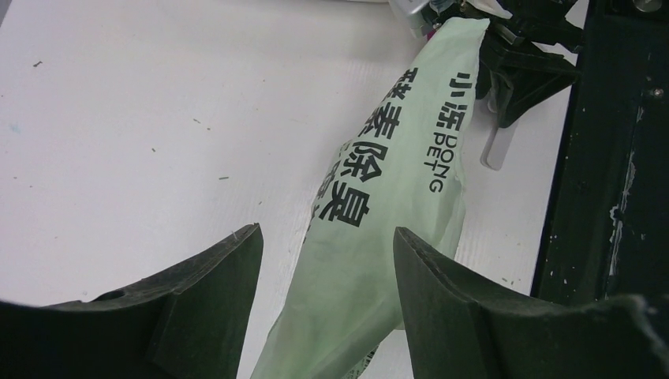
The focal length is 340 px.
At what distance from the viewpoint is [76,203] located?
393 millimetres

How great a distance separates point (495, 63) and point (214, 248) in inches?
9.48

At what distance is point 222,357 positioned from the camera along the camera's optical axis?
0.102 m

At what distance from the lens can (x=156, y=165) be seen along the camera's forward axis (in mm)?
394

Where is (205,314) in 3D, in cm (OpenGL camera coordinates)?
(-3.5, -3.2, -8.9)

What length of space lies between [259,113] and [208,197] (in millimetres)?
112

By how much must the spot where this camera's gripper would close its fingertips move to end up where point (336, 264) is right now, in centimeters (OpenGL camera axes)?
(0.3, -1.8, -1.7)

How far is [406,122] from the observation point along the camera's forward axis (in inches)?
7.04

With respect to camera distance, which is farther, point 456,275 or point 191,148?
point 191,148

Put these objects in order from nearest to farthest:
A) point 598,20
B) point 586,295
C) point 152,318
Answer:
point 152,318 < point 586,295 < point 598,20

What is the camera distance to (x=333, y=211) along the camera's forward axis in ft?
0.568

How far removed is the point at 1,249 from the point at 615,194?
68.2 cm

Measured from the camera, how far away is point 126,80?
0.412 metres

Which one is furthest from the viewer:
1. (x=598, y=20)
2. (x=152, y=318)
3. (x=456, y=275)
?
(x=598, y=20)

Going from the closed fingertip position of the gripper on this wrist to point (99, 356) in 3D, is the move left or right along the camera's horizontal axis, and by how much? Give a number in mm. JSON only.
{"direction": "left", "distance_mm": 34}

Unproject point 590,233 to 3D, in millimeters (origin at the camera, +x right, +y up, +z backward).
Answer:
(259, -41, -349)

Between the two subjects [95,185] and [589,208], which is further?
[95,185]

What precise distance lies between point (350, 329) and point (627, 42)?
44.4 centimetres

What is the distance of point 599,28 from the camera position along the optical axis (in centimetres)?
38.0

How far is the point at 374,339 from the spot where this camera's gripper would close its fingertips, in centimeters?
5.6

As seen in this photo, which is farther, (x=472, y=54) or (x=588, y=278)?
(x=588, y=278)

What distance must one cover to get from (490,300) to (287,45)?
0.399 m

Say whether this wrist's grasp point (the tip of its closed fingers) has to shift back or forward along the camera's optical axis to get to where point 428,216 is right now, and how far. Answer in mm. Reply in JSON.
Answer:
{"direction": "forward", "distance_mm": 20}

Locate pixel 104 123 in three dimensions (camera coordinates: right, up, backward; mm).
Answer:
(-281, 84, -406)

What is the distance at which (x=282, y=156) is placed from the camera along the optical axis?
0.385 meters

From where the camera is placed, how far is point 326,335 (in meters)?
0.159

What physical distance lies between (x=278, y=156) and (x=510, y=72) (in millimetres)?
241
